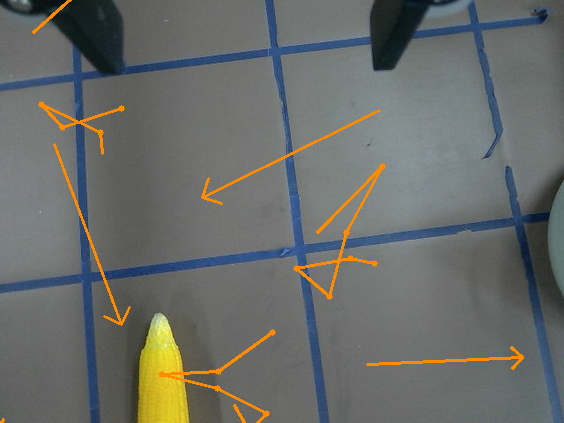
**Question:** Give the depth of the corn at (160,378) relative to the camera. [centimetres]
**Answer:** 38.9

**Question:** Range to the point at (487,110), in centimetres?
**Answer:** 47.6

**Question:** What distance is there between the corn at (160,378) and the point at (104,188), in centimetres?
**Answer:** 21.8

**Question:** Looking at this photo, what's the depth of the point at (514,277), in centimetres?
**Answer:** 44.1

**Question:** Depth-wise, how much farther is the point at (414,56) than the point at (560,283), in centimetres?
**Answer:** 8.4

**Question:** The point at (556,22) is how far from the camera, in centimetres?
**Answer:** 49.4

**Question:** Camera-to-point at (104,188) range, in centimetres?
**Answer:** 46.5

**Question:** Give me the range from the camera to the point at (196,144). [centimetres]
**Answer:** 47.3

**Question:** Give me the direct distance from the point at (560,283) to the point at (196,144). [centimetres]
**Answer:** 41.0

